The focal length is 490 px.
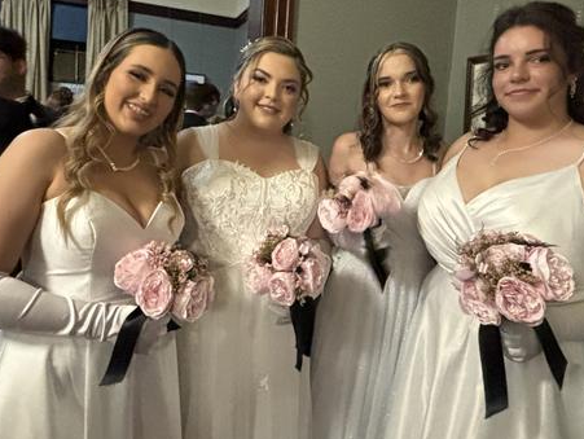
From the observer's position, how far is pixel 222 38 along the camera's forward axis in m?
5.74

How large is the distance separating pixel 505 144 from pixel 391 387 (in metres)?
0.98

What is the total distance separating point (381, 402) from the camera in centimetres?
185

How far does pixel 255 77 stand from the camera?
5.57 feet

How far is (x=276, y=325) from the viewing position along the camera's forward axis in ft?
5.50

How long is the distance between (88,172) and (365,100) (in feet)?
3.74

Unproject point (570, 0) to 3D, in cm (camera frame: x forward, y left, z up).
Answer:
(197, -119, 93)

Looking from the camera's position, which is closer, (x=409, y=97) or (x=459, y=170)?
(x=459, y=170)

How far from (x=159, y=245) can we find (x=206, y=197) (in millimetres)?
351

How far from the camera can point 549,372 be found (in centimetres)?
125

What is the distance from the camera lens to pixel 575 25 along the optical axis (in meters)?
1.35

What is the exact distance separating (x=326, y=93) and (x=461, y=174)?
1.15 meters

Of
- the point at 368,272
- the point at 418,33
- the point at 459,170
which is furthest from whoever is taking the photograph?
the point at 418,33

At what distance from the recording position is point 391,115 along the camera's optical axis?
187 centimetres

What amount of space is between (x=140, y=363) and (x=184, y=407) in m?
0.29

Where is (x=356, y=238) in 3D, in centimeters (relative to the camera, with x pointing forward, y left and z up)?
(176, -24, -7)

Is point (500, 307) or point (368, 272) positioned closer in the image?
point (500, 307)

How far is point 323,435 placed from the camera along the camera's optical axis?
6.26 feet

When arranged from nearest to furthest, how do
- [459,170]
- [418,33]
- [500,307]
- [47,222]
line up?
1. [500,307]
2. [47,222]
3. [459,170]
4. [418,33]

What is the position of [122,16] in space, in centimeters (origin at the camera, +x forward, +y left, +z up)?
(529, 188, 226)

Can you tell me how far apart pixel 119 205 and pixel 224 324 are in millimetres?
528

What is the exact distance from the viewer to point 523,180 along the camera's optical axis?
132cm
